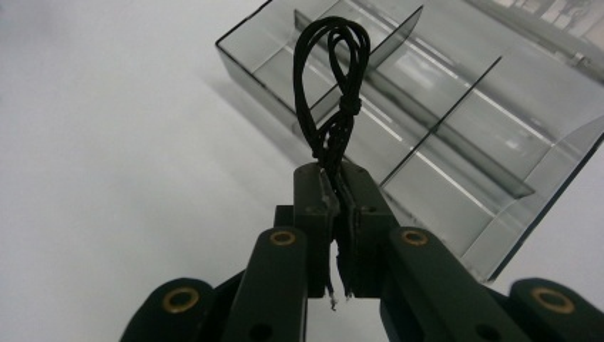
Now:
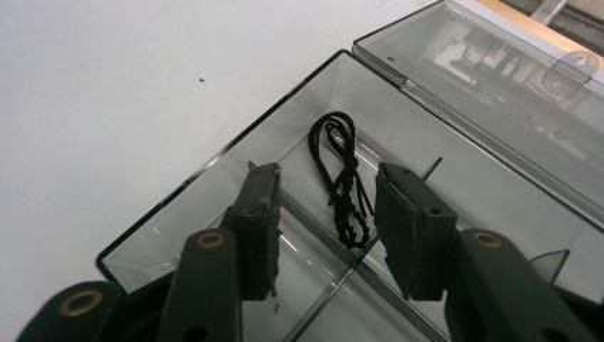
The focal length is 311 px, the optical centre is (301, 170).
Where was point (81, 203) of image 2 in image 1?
[185, 49]
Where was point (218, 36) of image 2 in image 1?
out of view
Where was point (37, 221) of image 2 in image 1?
[160, 60]
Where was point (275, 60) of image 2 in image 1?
out of view
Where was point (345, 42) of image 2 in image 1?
out of view
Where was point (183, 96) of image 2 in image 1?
out of view
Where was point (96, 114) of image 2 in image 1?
out of view
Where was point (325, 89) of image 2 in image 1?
out of view
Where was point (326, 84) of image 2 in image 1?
out of view
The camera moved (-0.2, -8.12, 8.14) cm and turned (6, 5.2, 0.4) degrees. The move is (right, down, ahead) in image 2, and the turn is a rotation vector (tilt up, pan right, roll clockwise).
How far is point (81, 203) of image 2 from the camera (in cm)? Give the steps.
Same point in image 1: (185, 49)
Lens distortion: small
Without the rotation = (185, 49) rotated by (-6, -5.2, -0.4) degrees = (156, 82)
Shift in y = 82 - 203 = -121 px
Pixels from centre = 82 - 170 = -88 px
Depth = (focal length * move down - pixels from centre * move ahead) / shift = (311 * (-8.12) - (-88) * 8.14) / (-121) = (-2525.32 - (-716.32)) / (-121) = -1809 / (-121) = 15.0 cm
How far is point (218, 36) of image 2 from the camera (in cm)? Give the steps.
Same point in image 1: out of view, so can't triangulate
Estimated depth ~ 19.6 cm
